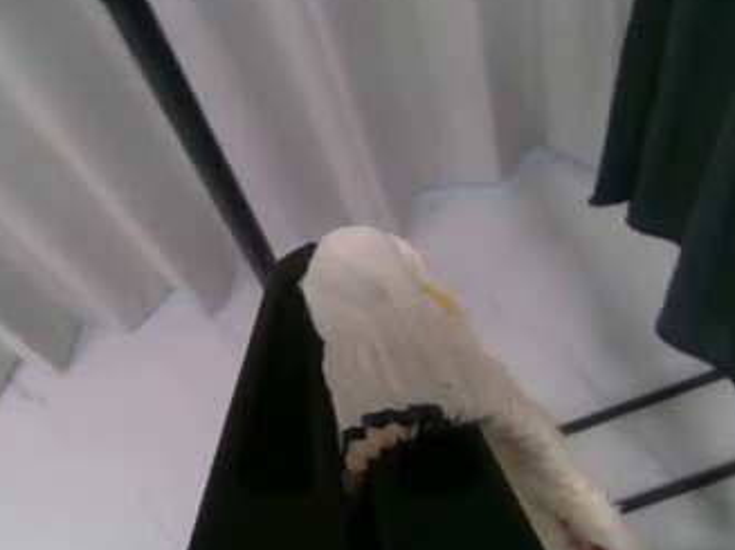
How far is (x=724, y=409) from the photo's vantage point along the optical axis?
1.22 m

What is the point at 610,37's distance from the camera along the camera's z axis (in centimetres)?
124.5

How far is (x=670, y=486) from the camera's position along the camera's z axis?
117.5 cm

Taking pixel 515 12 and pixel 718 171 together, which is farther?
pixel 515 12

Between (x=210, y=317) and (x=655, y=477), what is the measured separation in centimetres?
85.3

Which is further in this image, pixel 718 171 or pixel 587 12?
pixel 587 12

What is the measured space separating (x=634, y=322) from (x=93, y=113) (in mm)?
966

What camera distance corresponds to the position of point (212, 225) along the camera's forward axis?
1393 millimetres

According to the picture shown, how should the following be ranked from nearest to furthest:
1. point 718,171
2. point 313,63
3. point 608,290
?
point 718,171 → point 313,63 → point 608,290

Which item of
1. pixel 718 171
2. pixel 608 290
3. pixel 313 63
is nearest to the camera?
pixel 718 171

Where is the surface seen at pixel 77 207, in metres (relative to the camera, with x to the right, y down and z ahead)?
(-0.510, -0.120, 1.233)

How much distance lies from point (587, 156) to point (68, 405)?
1.16m

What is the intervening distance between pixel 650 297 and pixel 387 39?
634mm

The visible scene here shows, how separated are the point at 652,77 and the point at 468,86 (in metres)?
0.57

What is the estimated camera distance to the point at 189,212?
1.34 metres

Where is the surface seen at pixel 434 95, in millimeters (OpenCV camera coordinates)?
(114, -319, 1333)

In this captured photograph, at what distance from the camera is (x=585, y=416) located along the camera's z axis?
125.6 centimetres

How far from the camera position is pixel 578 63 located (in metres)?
1.32

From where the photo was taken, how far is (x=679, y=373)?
1265 mm

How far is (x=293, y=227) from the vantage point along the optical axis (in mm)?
1453

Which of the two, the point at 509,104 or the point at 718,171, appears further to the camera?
the point at 509,104

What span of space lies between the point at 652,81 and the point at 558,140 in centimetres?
75.7

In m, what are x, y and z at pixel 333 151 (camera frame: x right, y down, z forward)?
(-0.065, -0.226, 1.349)
